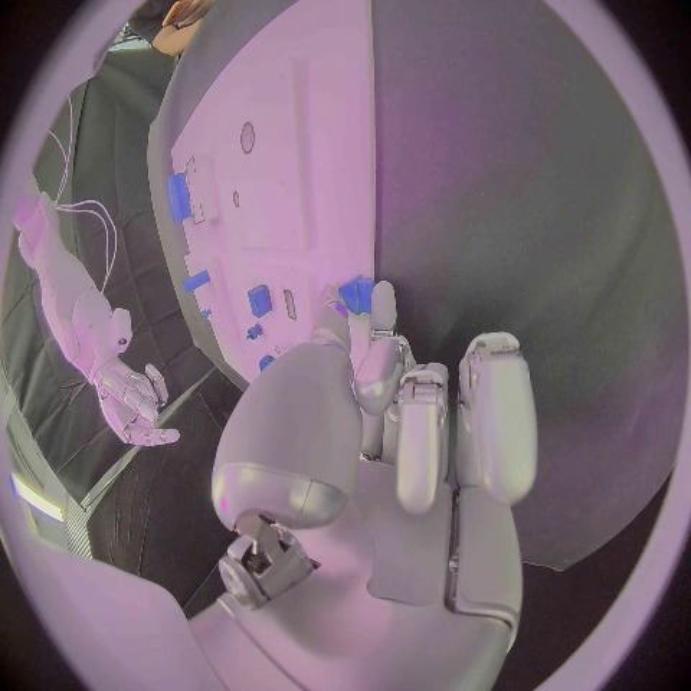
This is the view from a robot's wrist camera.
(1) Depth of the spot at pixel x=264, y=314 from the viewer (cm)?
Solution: 18.2 centimeters
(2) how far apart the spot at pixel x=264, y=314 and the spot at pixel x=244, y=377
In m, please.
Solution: 0.242 meters
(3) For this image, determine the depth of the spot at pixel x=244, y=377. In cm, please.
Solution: 36.9 centimeters
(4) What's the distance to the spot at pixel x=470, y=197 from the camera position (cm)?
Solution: 7.8 centimeters
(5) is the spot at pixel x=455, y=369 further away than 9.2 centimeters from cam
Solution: Yes
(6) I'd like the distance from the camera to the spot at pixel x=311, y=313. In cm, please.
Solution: 16.4 centimeters
